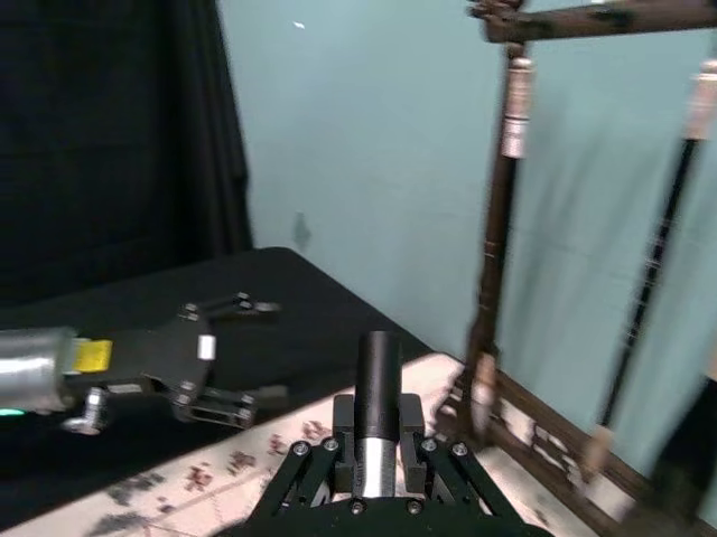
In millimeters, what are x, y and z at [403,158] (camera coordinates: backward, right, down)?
(-479, 49, -121)

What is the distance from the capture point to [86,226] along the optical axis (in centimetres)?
88.9

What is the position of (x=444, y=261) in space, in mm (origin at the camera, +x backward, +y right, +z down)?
(-475, 91, -9)

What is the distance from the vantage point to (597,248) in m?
0.339

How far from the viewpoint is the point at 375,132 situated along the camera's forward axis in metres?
0.503

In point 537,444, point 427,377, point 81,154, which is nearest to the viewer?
point 537,444

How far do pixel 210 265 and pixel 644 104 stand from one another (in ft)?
1.921

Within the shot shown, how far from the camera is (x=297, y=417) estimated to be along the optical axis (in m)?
0.416

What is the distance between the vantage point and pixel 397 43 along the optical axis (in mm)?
440

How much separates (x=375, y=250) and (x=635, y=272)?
1.001 feet

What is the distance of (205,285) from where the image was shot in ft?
2.089

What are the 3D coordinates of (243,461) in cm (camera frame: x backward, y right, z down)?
(-37.8, -10.0, 16.7)

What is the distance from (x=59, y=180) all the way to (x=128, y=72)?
0.245m

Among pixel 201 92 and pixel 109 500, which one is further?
pixel 201 92

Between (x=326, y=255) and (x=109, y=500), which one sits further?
(x=326, y=255)

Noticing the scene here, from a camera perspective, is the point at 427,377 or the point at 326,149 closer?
the point at 427,377

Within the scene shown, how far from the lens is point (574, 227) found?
0.349 meters

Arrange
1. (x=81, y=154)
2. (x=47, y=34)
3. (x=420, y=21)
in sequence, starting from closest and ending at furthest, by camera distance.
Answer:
(x=420, y=21) < (x=47, y=34) < (x=81, y=154)

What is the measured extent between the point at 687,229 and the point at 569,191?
8.4 cm

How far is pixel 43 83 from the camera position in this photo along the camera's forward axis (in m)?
0.761

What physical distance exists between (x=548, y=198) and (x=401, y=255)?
0.201 metres

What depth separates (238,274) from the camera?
0.657 m

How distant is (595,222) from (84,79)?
0.881 meters
